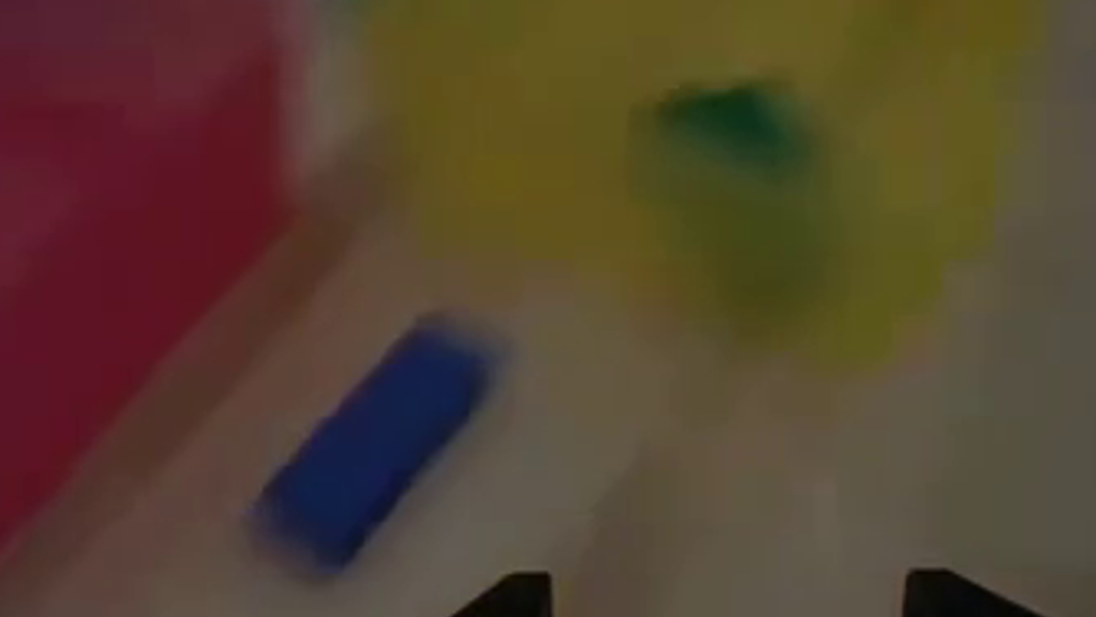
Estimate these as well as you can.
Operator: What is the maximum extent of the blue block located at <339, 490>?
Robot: about 0.074 m
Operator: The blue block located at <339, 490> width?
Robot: about 0.028 m
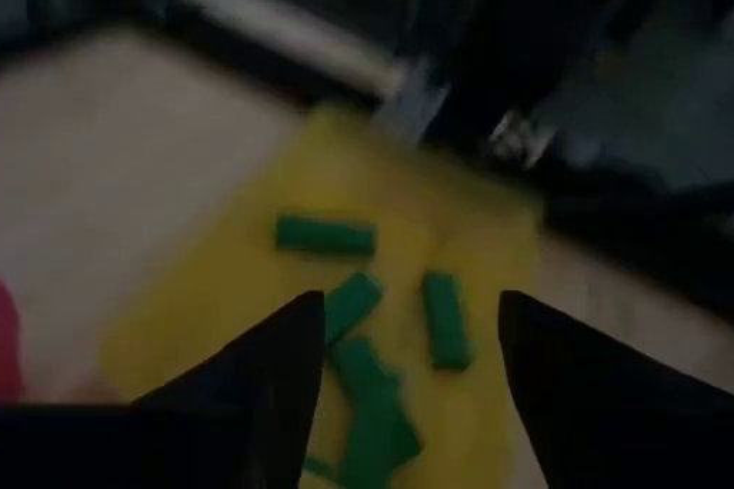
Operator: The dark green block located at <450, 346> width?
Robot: about 0.024 m
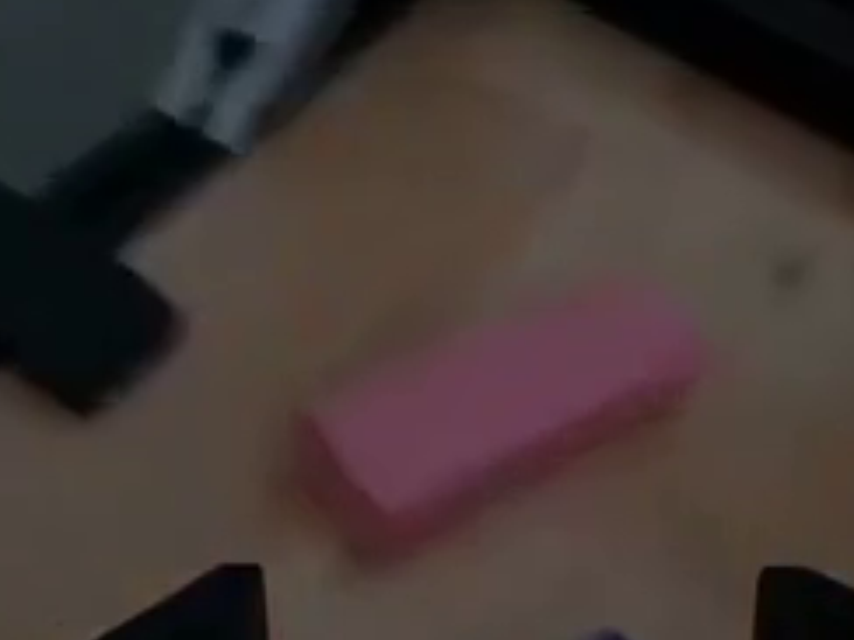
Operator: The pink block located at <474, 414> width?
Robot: about 0.027 m
